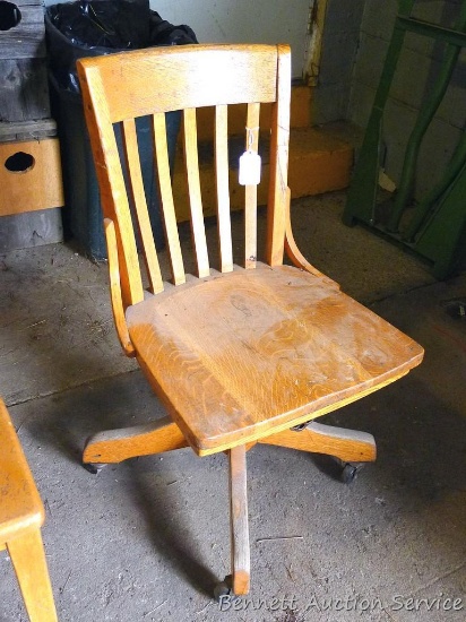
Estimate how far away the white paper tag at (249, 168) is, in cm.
142.7
